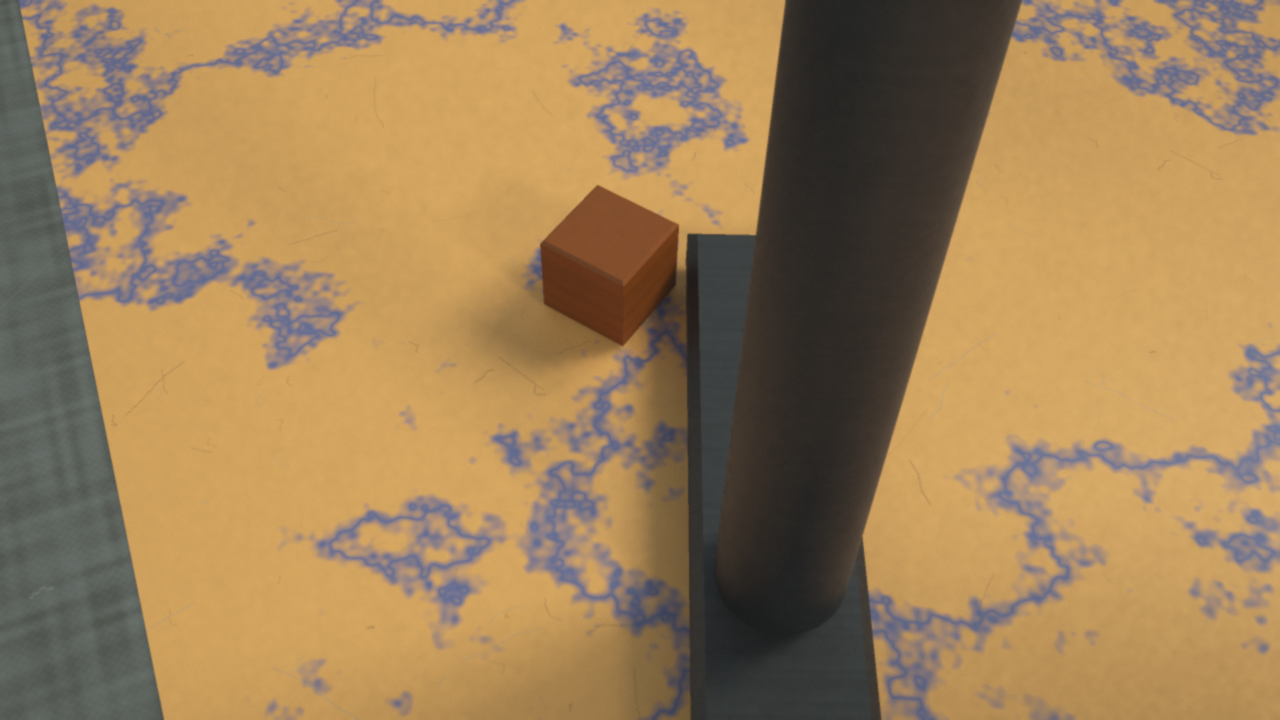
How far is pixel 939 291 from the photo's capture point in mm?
278

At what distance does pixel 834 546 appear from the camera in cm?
19.5

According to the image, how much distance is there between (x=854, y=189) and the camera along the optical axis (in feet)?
0.444

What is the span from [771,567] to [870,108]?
0.092 metres

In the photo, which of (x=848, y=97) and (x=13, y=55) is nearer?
(x=848, y=97)

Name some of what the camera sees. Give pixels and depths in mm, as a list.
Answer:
- block (609,264): 254 mm

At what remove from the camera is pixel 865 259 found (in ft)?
0.470

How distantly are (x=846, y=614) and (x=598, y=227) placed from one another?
0.298ft

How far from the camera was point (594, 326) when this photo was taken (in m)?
0.267

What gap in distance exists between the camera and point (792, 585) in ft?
0.664

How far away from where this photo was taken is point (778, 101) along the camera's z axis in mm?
137

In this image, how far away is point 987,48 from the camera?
0.404 ft

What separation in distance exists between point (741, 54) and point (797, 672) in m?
0.168

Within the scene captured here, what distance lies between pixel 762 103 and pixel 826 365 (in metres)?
0.166

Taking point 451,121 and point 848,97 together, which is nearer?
point 848,97

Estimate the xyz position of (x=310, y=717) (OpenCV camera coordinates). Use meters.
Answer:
(-0.055, 0.059, 0.218)

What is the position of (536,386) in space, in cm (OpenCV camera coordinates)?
(-2.1, 0.5, 26.1)

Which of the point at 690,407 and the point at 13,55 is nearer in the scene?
the point at 690,407
